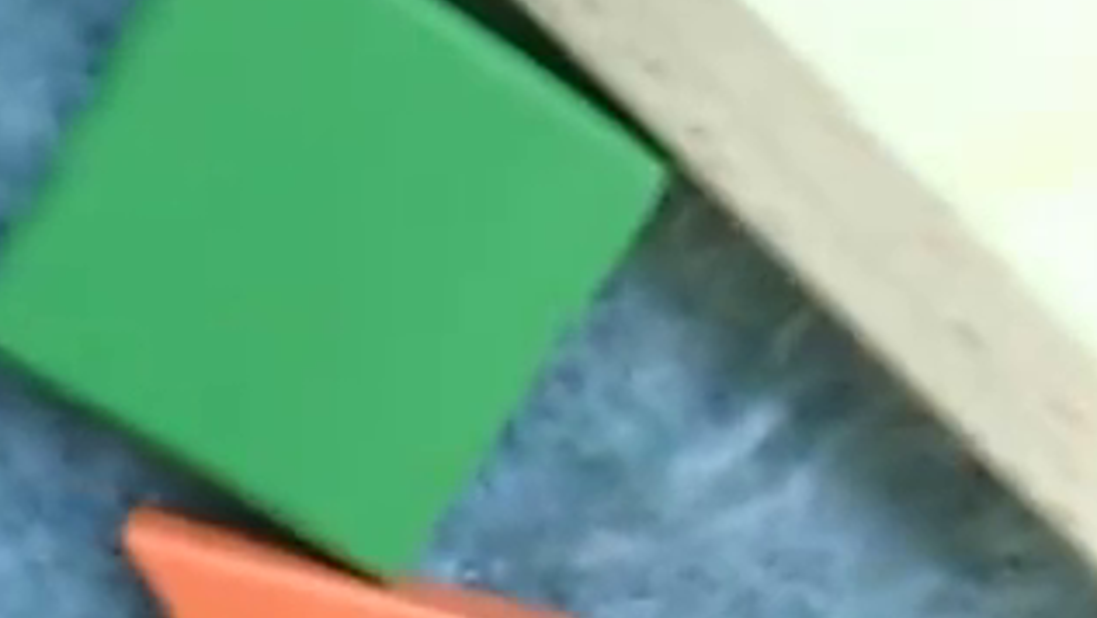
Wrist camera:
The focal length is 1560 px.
Given a maximum jaw aperture of 0.016 m, is the green square too wide to be grasped between the jaws? (Y/N) Answer: Y
right or left: to end up in the horizontal centre of the frame, which way does the green square move? Answer: Right
